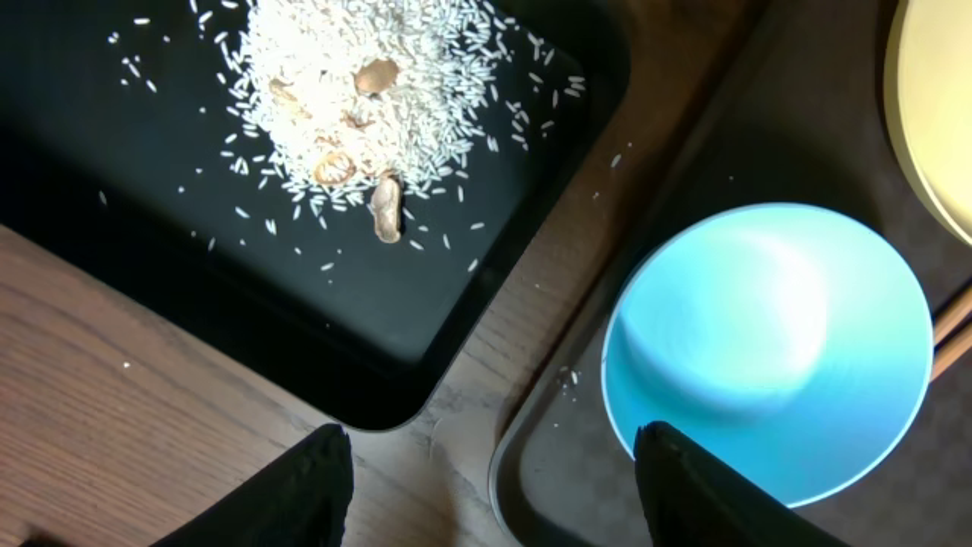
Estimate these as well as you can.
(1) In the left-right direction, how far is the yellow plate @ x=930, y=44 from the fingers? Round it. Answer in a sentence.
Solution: The left-right offset of the yellow plate @ x=930, y=44 with respect to the end effector is 17 cm to the right.
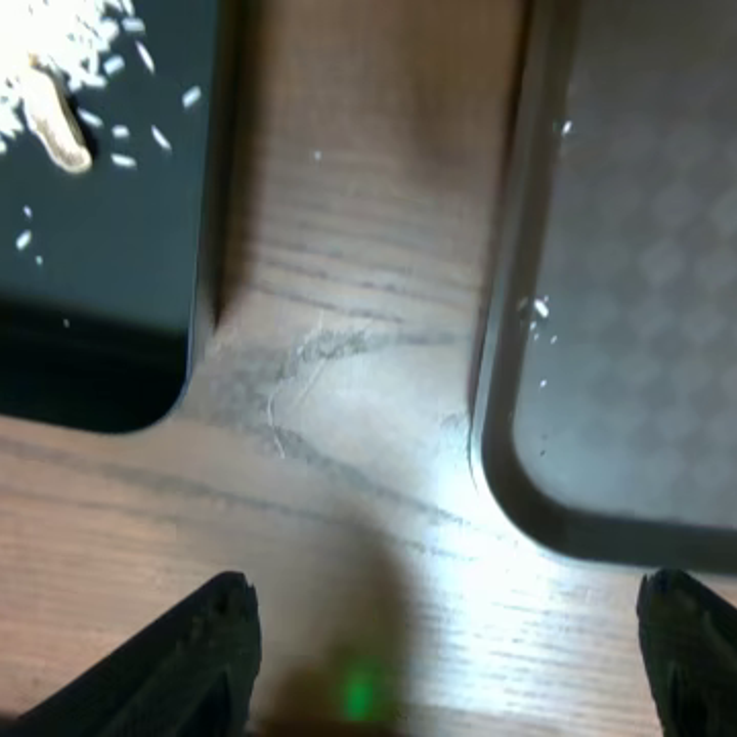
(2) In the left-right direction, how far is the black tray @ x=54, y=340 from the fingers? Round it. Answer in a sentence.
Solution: The left-right offset of the black tray @ x=54, y=340 with respect to the end effector is 13 cm to the left.
